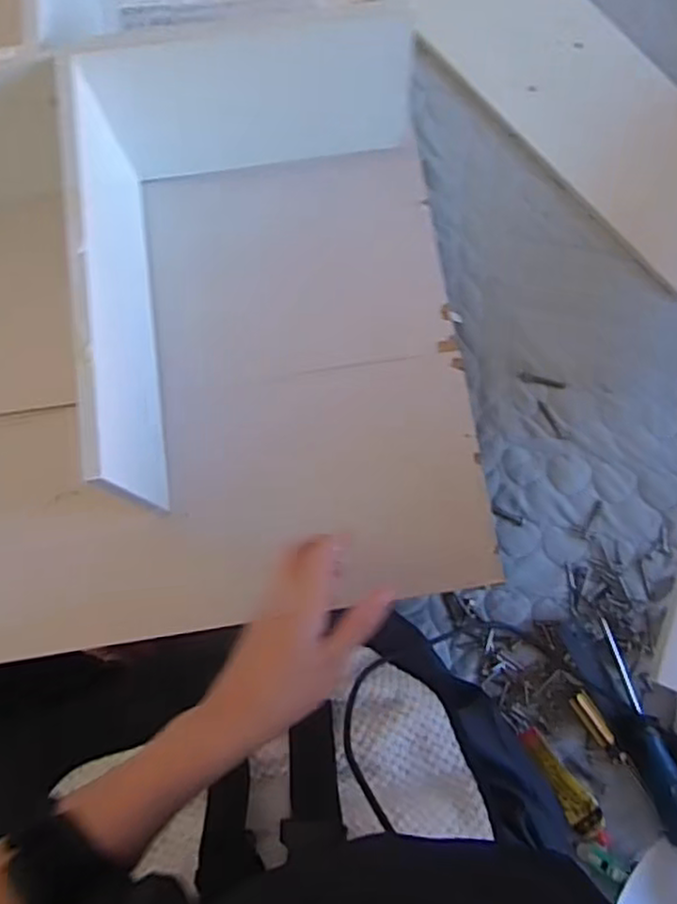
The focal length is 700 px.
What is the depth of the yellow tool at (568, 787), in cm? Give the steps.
Edges: (535, 728), (604, 847)
Actual size across the view ≈ 11.9 cm
Apparent size = sqrt((604 - 535)^2 + (847 - 728)^2) = 138 px
Distance from the camera = focal length * actual size / apparent size = 700 * 11.9 / 138 = 60.4 cm
